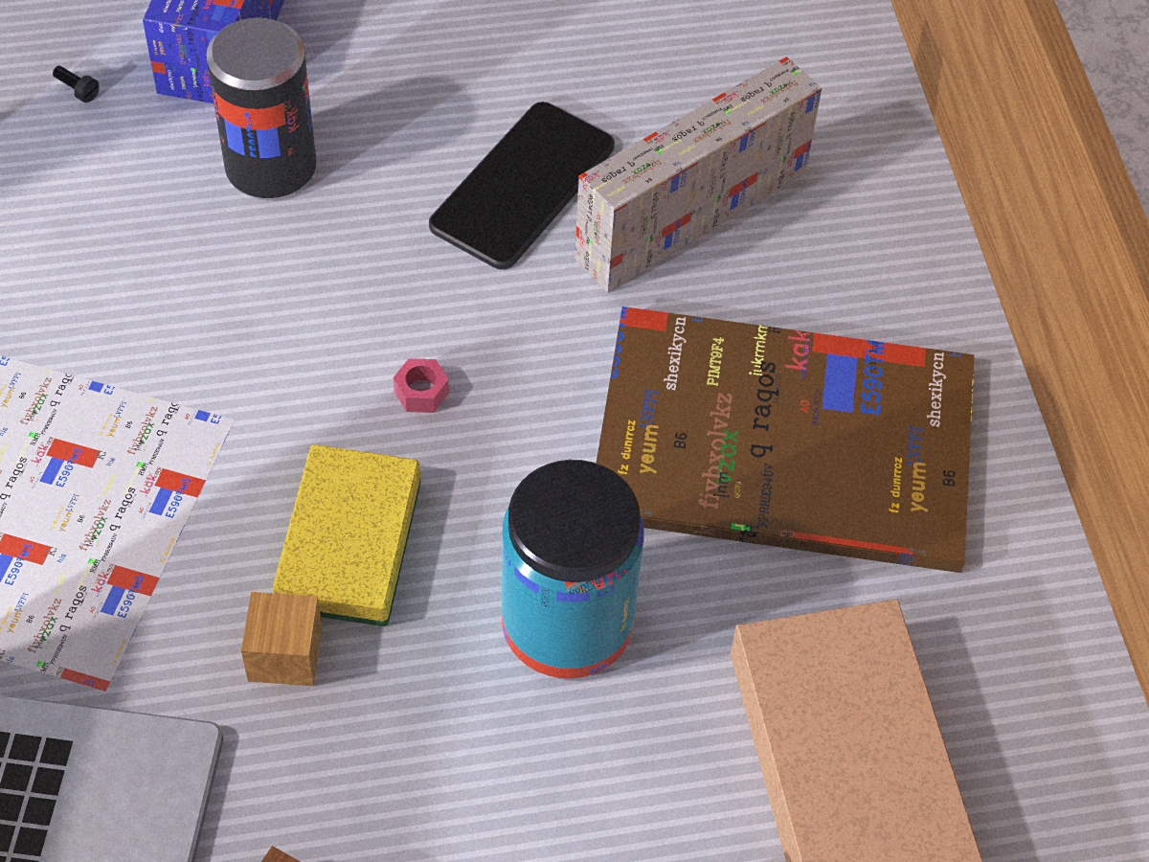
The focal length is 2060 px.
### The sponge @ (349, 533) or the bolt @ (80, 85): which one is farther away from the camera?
bolt

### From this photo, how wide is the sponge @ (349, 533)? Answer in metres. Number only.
0.08

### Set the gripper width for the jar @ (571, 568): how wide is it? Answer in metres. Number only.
0.08

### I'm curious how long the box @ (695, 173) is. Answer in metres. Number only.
0.20

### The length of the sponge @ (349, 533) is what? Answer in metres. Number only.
0.11

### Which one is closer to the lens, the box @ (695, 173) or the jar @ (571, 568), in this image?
jar

